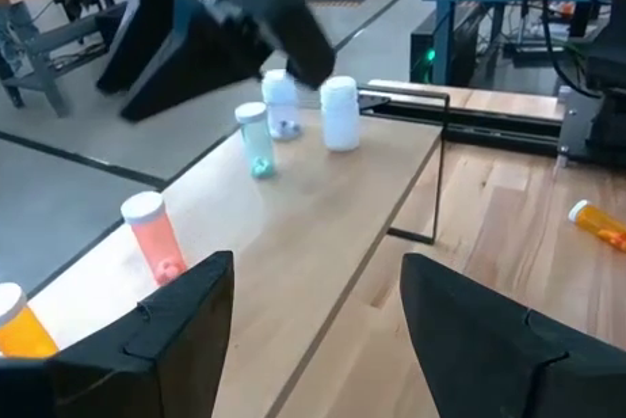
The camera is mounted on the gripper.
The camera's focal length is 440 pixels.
Q: Rejecting the object shown higher in the frame, which of the white bottle at (x=339, y=92) or the pink medicine bottle at (x=142, y=208) would be chosen?
A: The pink medicine bottle.
Q: Moving a pointer rightward across the image, is the white bottle at (x=339, y=92) reached after the pink medicine bottle at (x=142, y=208)?
A: Yes.
Q: In the horizontal range covered by the pink medicine bottle at (x=142, y=208) and the white bottle at (x=339, y=92), is the white bottle at (x=339, y=92) at the right or left end?
A: Right.
